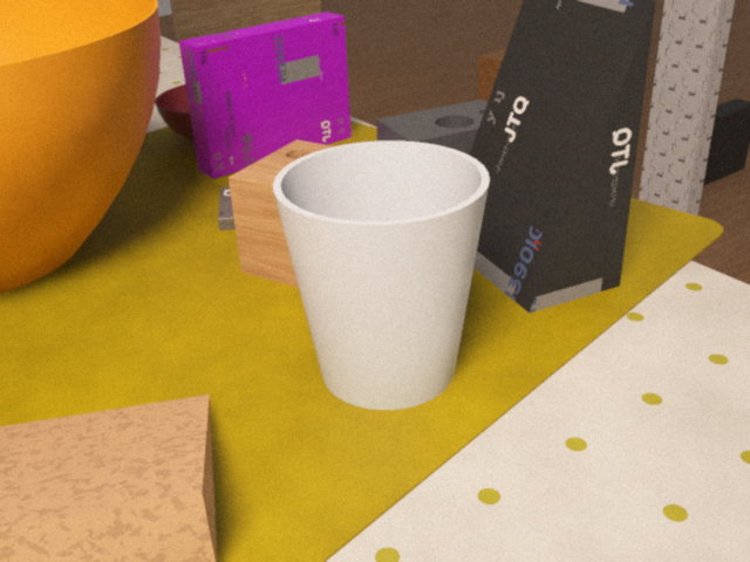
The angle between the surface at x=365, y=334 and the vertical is 8°.
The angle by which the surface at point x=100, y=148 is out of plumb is 20°.
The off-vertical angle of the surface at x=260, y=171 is 90°.
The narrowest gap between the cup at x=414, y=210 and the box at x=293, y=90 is 21.9 cm.
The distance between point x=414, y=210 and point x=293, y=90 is 25.8 cm.
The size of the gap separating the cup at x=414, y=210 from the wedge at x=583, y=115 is 5.2 cm.
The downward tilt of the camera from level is 30°.
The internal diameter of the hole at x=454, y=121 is 2.4 cm.
